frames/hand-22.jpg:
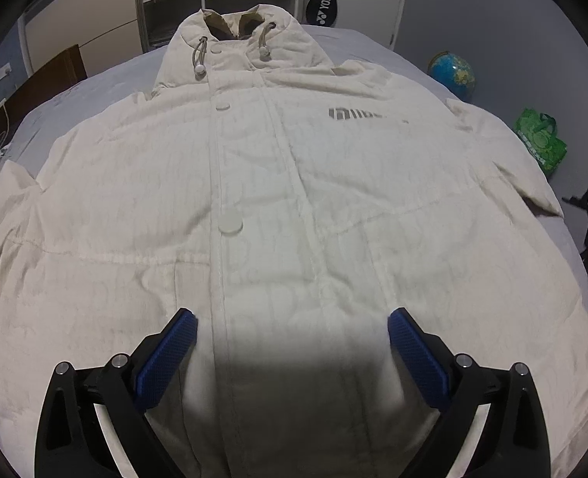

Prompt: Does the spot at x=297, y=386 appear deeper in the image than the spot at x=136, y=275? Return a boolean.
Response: false

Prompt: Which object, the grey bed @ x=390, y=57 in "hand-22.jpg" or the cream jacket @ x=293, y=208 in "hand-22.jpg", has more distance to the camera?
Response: the grey bed

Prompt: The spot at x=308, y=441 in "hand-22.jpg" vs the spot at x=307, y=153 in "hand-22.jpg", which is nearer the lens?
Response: the spot at x=308, y=441 in "hand-22.jpg"

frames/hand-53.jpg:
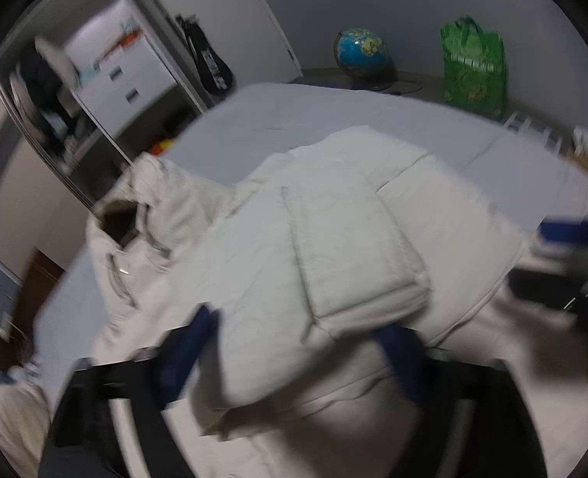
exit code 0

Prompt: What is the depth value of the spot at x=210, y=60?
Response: 49.8 inches

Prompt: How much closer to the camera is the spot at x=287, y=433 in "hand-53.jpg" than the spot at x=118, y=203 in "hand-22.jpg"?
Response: 0.9 inches

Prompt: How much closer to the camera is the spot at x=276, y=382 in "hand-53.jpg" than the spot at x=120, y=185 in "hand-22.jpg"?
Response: 2.5 inches

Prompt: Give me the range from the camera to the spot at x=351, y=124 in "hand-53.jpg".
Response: 13.0 inches

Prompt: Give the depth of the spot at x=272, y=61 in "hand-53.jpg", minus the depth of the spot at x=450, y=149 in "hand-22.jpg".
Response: 54.1 inches

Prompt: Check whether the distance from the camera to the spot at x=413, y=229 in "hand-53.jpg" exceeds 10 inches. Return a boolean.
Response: false

